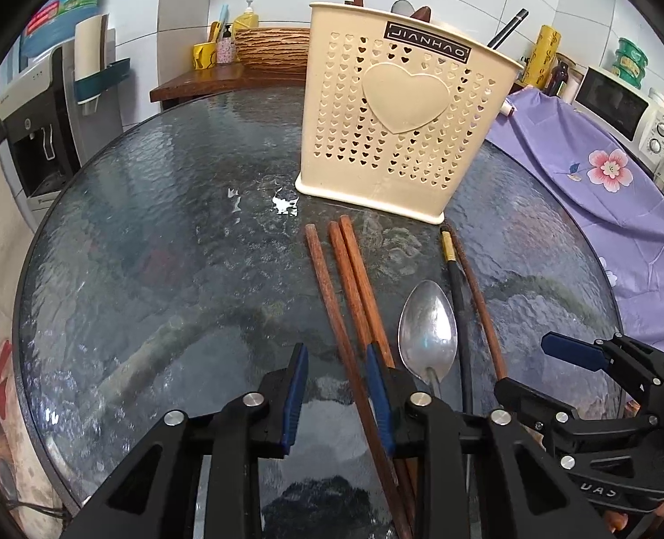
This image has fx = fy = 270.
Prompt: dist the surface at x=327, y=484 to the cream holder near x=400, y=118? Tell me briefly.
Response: 0.216 m or so.

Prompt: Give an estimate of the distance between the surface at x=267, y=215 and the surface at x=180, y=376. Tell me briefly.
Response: They're about 0.132 m apart.

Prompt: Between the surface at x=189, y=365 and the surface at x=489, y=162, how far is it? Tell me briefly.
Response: About 0.501 m, straight-line.

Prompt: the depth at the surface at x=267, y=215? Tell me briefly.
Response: The depth is 0.201 m.

